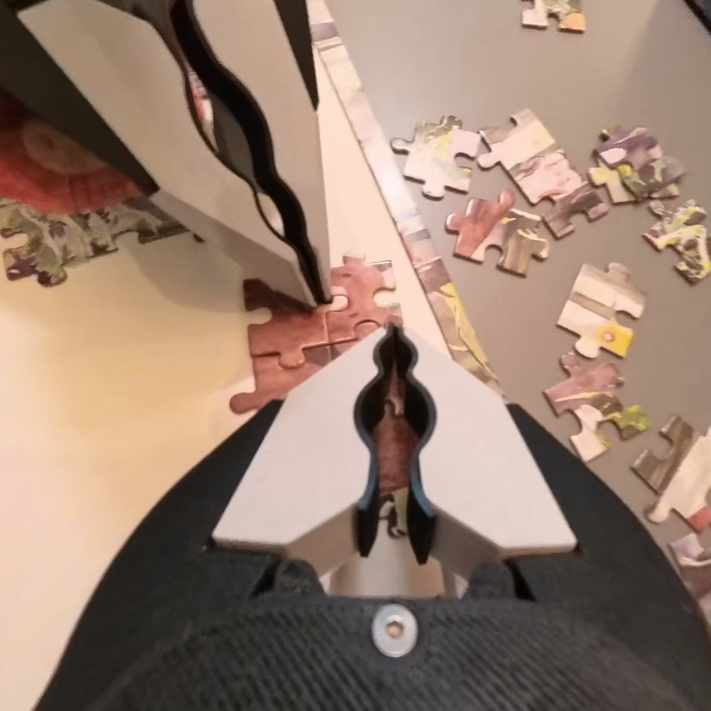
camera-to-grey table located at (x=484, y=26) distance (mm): 206
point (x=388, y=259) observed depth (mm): 169
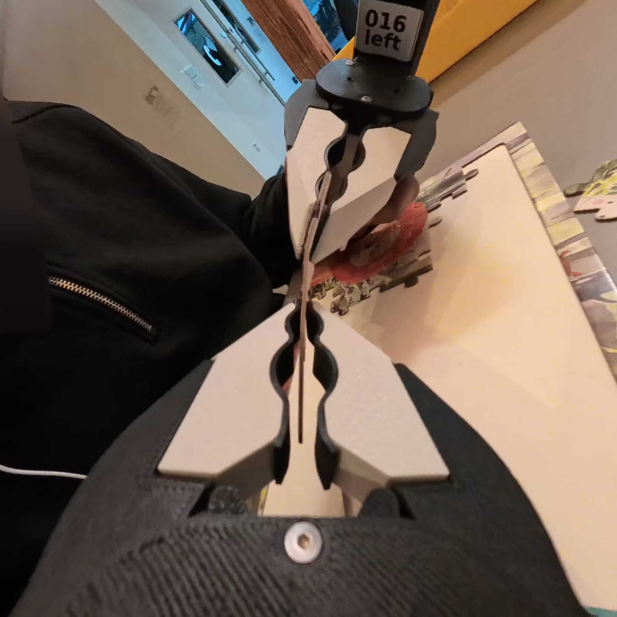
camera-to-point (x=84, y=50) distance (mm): 3043
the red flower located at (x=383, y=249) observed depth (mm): 272
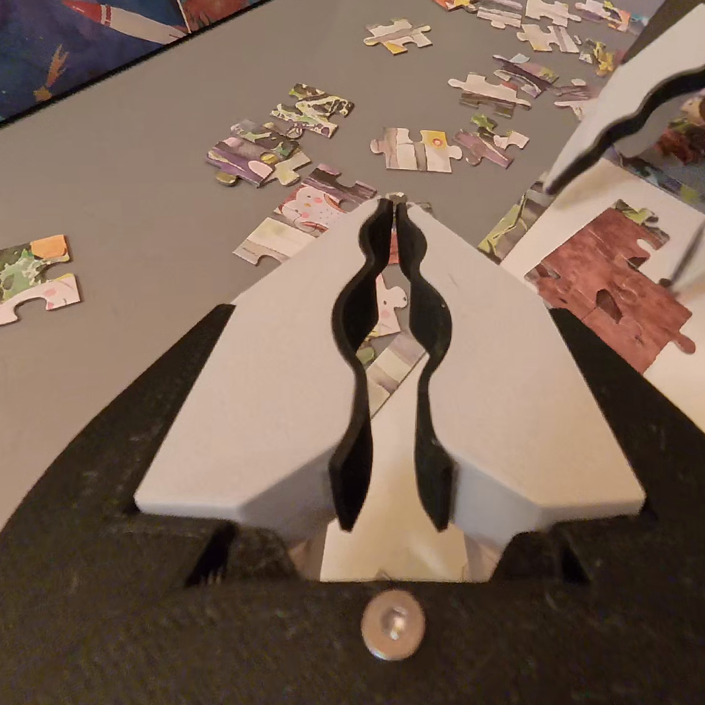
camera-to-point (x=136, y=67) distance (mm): 270
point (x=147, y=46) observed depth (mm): 269
